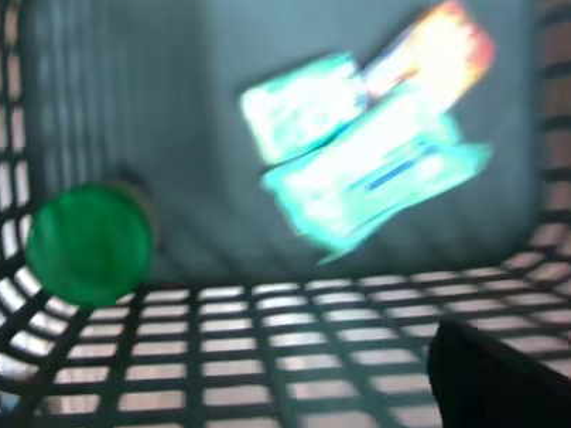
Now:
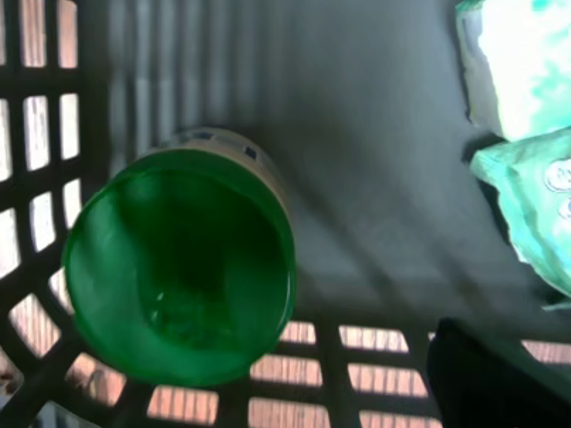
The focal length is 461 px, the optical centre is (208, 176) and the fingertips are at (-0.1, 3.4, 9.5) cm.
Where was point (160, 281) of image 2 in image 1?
[80, 252]
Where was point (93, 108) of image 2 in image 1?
[35, 172]
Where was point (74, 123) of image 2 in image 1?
[25, 180]
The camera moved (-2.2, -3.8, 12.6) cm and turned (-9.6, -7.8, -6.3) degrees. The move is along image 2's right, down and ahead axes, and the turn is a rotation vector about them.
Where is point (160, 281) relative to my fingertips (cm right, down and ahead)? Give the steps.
In image 1: (80, 252)
Lens distortion: small
Without the rotation = (80, 252) rotated by (9.6, 7.8, 6.3) degrees = (144, 163)
Shift in y = 163 - 281 = -118 px
Pixels from centre = 163 - 176 = -13 px
Depth = (focal length × move down - pixels from centre × move ahead) / shift = (461 × (-3.8) - (-13) × 12.6) / (-118) = (-1751.8 - (-163.8)) / (-118) = -1588 / (-118) = 13.5 cm
Right of the camera = (x - centre x) × depth / focal length = (160 - 208) × 13.5 / 461 = -1.4 cm
Down from the camera = (y - centre y) × depth / focal length = (281 - 176) × 13.5 / 461 = 3.1 cm
From the fingertips = (right, down, depth) - fingertips = (-1.4, 3.1, 13.5) - (-0.1, 3.4, 9.5) = (-1.3, -0.3, 4.0) cm
Between the fingers? no
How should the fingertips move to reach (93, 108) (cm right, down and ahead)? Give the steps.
In image 1: (35, 172)
Lens distortion: small
Without the rotation = (35, 172) rotated by (9.6, 7.8, 6.3) degrees = (107, 80)
Shift in y = 80 - 108 = -28 px
Pixels from centre = 80 - 176 = -96 px
Depth = (focal length × move down - pixels from centre × move ahead) / shift = (461 × (-3.8) - (-96) × 12.6) / (-28) = (-1751.8 - (-1209.6)) / (-28) = -542.2 / (-28) = 19.4 cm
Right of the camera = (x - centre x) × depth / focal length = (93 - 208) × 19.4 / 461 = -4.8 cm
Down from the camera = (y - centre y) × depth / focal length = (108 - 176) × 19.4 / 461 = -2.9 cm
From the fingertips = (right, down, depth) - fingertips = (-4.8, -2.9, 19.4) - (-0.1, 3.4, 9.5) = (-4.7, -6.3, 9.9) cm
Between the fingers? no
